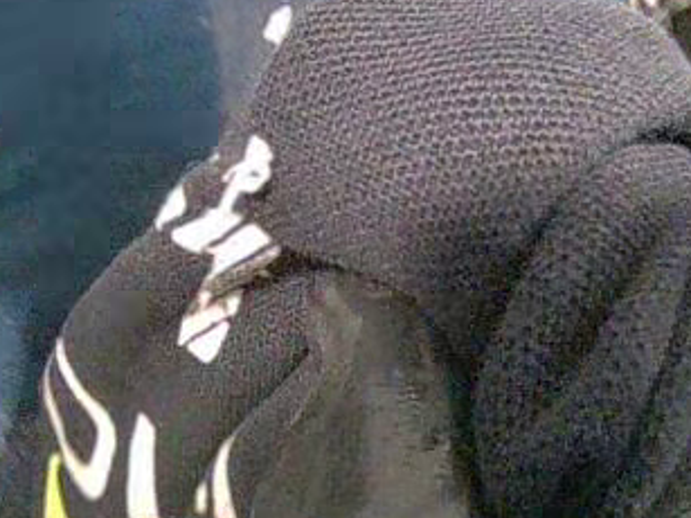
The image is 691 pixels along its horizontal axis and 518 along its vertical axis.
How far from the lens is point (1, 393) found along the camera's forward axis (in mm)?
233

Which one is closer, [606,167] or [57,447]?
[606,167]

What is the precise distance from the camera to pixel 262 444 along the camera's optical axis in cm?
10.6

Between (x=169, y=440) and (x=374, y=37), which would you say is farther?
(x=169, y=440)

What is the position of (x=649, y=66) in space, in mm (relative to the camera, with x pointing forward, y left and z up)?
(76, -26, 17)

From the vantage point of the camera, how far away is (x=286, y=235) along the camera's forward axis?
9.0 centimetres

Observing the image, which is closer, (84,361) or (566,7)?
(566,7)

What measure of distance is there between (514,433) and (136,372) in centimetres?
6.6

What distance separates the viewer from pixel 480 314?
0.240 ft

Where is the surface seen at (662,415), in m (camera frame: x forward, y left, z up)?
(0.063, -0.022, -0.011)

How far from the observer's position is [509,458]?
67 mm

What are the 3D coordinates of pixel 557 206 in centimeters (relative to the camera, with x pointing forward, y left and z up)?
(6.9, -1.6, 0.4)

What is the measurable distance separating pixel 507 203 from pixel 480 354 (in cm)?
1.3

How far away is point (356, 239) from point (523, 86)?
20 mm

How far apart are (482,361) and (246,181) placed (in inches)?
1.40

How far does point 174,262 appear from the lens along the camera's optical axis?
0.108 m

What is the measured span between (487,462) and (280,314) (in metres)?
0.036

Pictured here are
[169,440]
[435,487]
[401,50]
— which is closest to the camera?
[435,487]

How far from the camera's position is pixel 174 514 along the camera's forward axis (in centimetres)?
12.2

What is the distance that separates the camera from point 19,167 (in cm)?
19.9

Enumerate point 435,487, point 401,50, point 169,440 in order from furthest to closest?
point 169,440 > point 401,50 > point 435,487

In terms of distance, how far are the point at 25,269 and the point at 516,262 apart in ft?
0.562

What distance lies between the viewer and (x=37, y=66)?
0.606 ft
